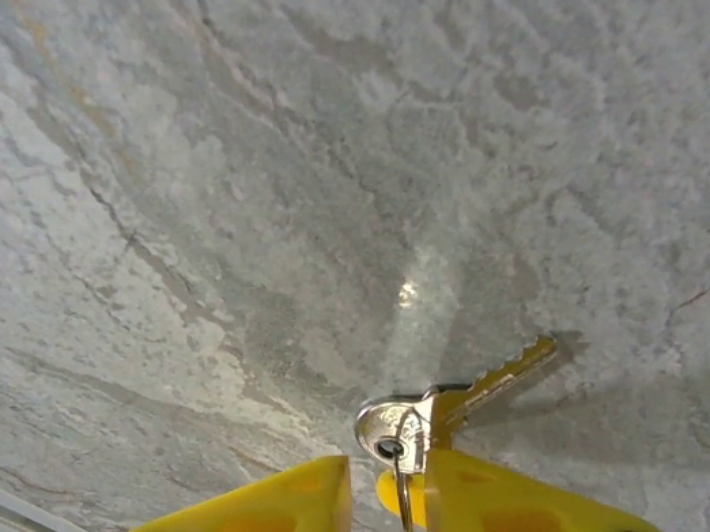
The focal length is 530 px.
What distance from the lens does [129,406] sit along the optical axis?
0.347 feet

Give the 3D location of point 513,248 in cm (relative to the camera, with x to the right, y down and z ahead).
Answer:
(2.2, -0.2, 7.3)

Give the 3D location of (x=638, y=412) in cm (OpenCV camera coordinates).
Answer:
(4.8, 2.5, 8.7)

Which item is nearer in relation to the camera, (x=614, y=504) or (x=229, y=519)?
(x=229, y=519)

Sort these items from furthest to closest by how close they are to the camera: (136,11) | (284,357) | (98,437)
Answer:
(98,437)
(284,357)
(136,11)

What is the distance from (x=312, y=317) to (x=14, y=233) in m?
0.048

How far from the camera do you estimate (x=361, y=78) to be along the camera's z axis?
0.063 meters

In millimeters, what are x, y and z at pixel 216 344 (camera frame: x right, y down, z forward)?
(-24, 14, 92)

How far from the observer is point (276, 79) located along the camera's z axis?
0.064 metres

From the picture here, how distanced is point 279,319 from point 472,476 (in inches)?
1.53

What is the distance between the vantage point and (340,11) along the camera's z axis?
0.193 feet

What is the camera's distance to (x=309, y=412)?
0.099 metres

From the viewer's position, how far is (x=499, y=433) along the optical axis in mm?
95

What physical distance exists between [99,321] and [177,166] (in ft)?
0.119

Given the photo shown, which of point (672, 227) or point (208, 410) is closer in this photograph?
point (672, 227)

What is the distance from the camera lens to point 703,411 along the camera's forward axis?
85mm

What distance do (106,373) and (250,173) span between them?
54 millimetres

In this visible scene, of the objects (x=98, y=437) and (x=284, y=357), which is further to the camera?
(x=98, y=437)

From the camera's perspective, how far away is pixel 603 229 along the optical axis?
0.069m

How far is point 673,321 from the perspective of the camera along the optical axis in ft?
0.248

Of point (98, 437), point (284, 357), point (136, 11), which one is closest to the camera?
point (136, 11)

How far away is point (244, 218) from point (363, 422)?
4.5 centimetres

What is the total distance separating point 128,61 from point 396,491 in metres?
0.090
